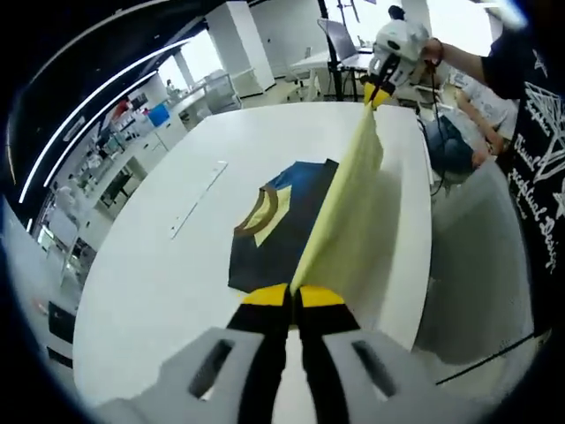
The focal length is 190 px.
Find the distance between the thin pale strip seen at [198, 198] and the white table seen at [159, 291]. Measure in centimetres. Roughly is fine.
30cm
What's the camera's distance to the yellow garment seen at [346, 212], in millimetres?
159mm
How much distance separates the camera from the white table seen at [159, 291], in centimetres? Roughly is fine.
34cm
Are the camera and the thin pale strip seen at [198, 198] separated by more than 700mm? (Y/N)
N
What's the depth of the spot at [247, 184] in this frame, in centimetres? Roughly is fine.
49cm
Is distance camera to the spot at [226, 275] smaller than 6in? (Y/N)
N
